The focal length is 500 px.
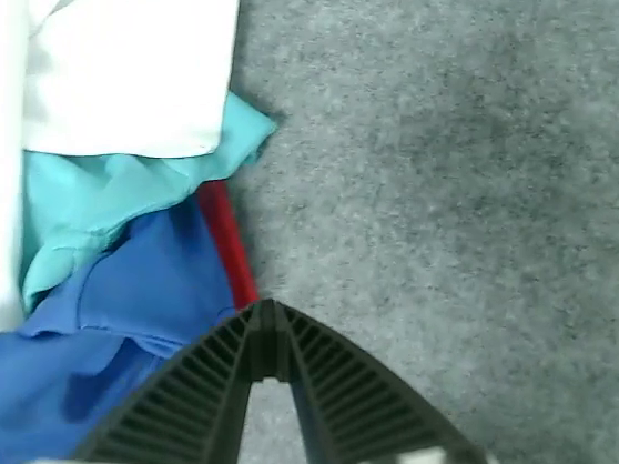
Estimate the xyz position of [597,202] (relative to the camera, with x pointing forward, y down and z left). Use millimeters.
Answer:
(253, -15, -144)

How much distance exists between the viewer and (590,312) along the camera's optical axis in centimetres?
25.4

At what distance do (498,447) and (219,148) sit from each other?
0.676 feet

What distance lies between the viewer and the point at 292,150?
264 mm

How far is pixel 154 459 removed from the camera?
8.0 cm

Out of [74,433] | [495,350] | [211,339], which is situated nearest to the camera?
[211,339]

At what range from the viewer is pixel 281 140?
0.868 ft

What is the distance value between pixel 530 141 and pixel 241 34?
0.159 meters

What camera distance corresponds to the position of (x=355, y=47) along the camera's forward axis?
262 mm

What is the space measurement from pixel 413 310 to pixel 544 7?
0.548ft

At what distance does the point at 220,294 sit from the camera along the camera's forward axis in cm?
23.2

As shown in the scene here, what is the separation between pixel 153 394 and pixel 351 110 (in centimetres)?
19.8

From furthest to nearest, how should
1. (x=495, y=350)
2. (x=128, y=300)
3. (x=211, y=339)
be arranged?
(x=495, y=350)
(x=128, y=300)
(x=211, y=339)

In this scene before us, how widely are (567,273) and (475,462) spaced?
209 mm

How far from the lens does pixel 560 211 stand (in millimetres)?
255

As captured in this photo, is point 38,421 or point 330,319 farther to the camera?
point 330,319

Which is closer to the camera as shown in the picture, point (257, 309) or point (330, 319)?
point (257, 309)

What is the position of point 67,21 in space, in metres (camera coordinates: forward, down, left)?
(0.233, -0.098, 0.113)

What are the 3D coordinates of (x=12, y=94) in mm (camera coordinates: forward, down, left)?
(225, -62, 134)

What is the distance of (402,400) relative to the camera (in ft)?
0.301

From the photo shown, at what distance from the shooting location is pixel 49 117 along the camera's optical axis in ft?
0.775

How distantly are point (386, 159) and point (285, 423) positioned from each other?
0.149 metres

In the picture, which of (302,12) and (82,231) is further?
(302,12)
